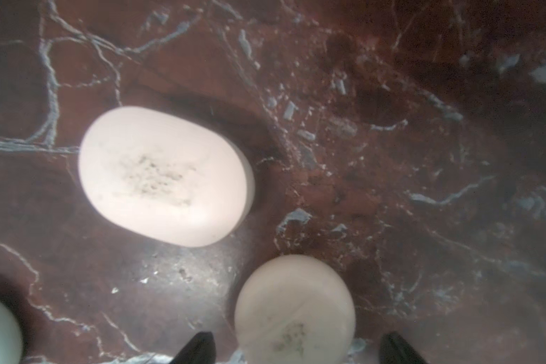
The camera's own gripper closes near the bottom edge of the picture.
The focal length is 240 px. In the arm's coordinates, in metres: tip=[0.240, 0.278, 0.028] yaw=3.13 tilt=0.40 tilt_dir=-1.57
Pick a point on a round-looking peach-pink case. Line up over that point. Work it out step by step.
Round-looking peach-pink case: at (294, 318)
Where the gripper would land: (296, 343)
Gap right in the picture ≈ -0.001 m
Gap up in the picture ≈ 0.012 m
Picture right, in the arm's axes = (cos(yaw), sin(yaw)) = (cos(3.13), sin(3.13)) = (-1.000, 0.012)
Picture up, in the arm's axes = (-sin(yaw), cos(yaw)) = (-0.012, -1.000)
Move = gap right * picture right + gap up * picture up = -0.001 * (-1.000, 0.012) + 0.012 * (-0.012, -1.000) = (0.001, -0.012) m
Goal = tip + move = (0.240, 0.278) + (0.001, -0.012) = (0.241, 0.266) m
Distance to move = sqrt(0.001^2 + (-0.012)^2) = 0.012 m
Lined up before moving (within 0.02 m)? 0.012 < 0.02, so yes
